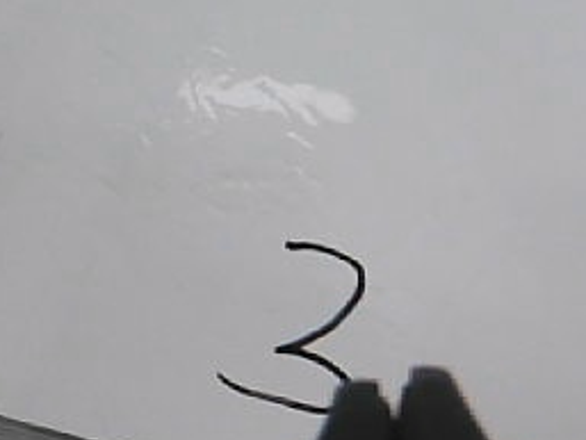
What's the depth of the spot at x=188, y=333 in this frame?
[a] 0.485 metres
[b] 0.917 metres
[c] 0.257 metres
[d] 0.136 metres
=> a
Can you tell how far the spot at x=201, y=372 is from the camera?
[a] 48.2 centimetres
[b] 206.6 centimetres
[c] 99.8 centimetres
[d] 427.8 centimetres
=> a
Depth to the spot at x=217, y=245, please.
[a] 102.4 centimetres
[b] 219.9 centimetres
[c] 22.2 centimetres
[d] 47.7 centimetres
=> d
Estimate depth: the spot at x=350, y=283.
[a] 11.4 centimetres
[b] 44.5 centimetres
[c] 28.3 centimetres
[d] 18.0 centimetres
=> b
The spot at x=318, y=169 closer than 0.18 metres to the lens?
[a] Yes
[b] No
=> b
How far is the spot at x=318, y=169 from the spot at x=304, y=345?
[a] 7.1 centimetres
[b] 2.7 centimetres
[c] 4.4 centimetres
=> a
